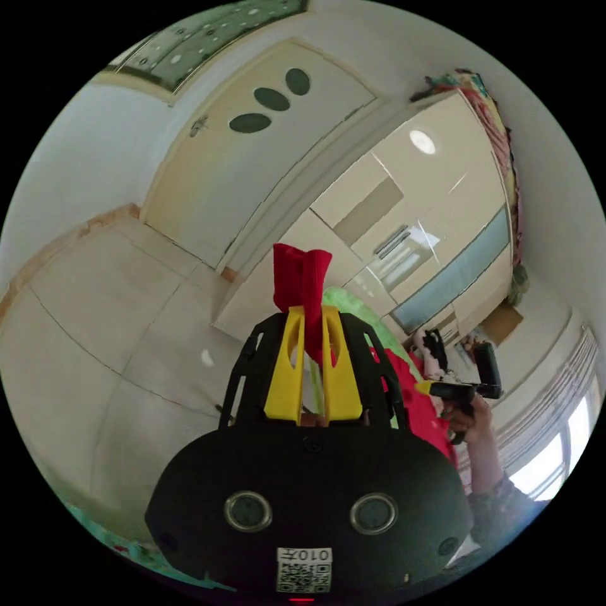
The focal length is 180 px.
> the depth at pixel column 412, row 298?
126.7 cm
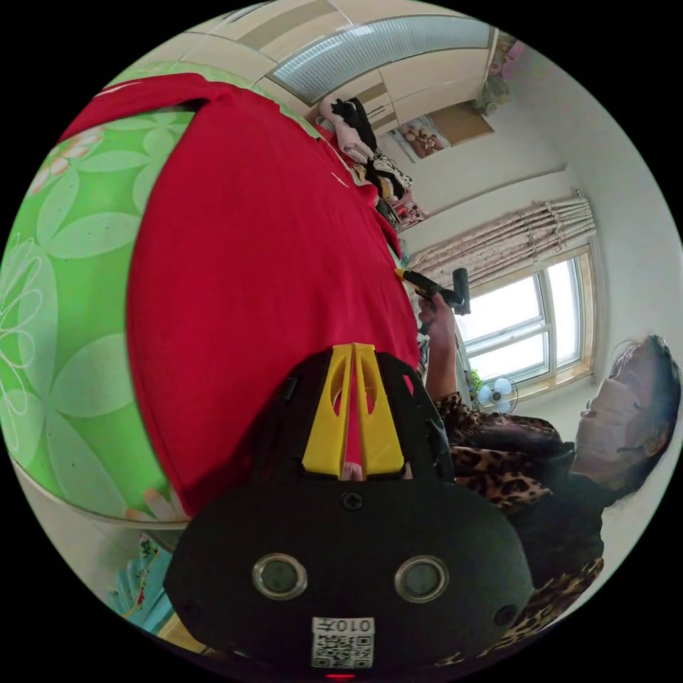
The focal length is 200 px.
> the depth at pixel column 506, row 353?
248.6 cm
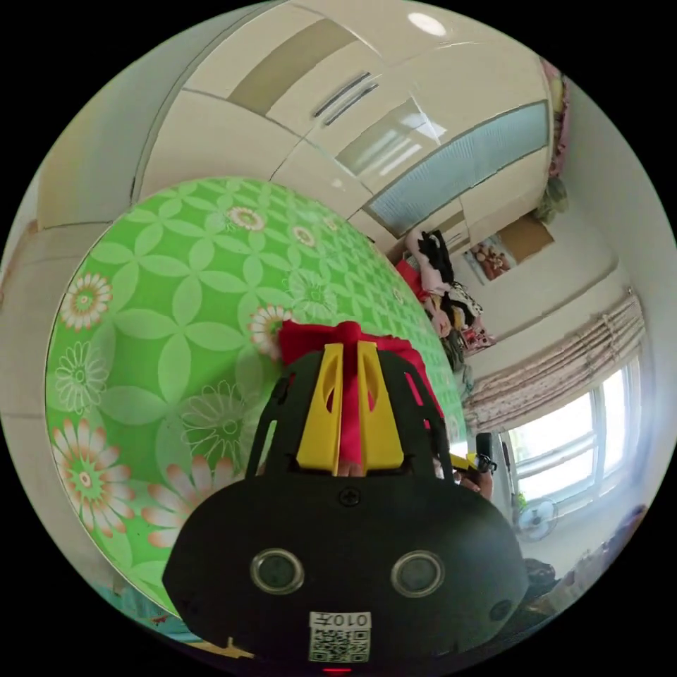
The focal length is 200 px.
> the depth at pixel column 278, row 222?
38.1 cm
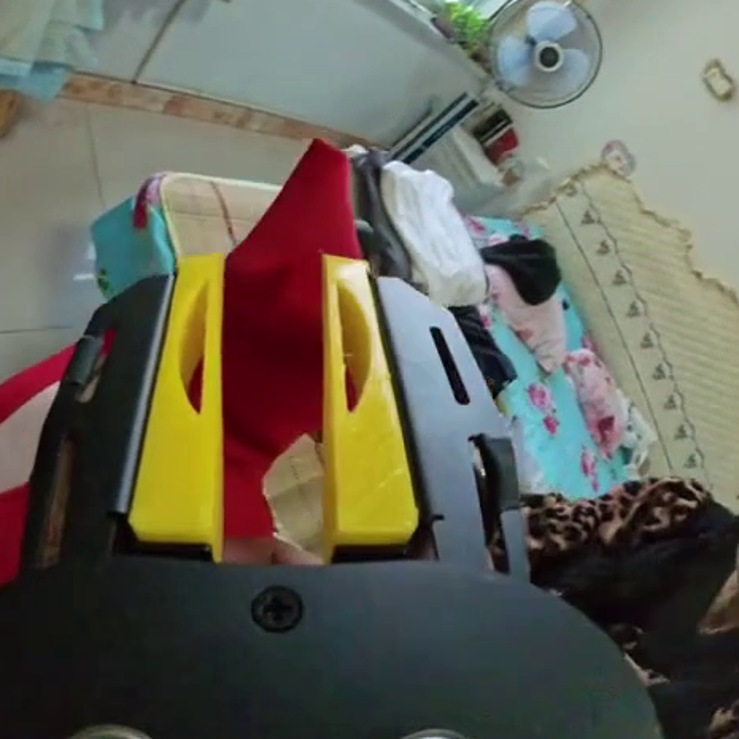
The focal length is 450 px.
> the depth at pixel column 542, row 143?
273.3 cm
